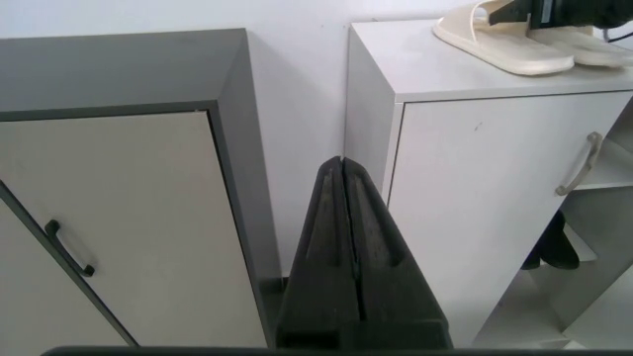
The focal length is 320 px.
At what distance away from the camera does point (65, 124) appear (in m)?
0.30

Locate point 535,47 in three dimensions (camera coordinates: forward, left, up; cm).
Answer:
(35.0, -24.0, 14.5)

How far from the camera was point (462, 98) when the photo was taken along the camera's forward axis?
1.004 ft

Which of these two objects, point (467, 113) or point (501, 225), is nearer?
point (467, 113)

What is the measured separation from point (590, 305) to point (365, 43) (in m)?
0.67

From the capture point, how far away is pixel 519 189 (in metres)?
0.39

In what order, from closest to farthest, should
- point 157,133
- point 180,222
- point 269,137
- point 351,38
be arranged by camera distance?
point 157,133 → point 180,222 → point 351,38 → point 269,137

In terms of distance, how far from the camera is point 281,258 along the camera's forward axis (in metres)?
0.85

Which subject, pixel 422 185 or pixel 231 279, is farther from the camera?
pixel 231 279

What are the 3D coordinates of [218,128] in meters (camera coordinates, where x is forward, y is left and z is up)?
(0.317, 0.095, 0.052)

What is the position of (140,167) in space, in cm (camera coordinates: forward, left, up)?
(33.3, 17.9, 1.4)

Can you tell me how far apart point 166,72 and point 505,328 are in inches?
32.20

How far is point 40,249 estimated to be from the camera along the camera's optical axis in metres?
0.40

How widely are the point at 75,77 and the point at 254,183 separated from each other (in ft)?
0.84

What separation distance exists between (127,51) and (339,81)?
12.44 inches

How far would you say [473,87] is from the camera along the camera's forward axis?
1.001 ft

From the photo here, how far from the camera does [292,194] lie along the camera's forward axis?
2.330 feet

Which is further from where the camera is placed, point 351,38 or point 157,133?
point 351,38

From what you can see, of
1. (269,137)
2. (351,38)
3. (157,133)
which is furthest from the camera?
(269,137)

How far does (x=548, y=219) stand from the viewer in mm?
429

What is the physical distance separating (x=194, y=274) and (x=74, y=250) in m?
0.15

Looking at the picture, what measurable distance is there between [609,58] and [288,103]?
16.73 inches

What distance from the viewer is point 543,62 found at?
1.045 ft
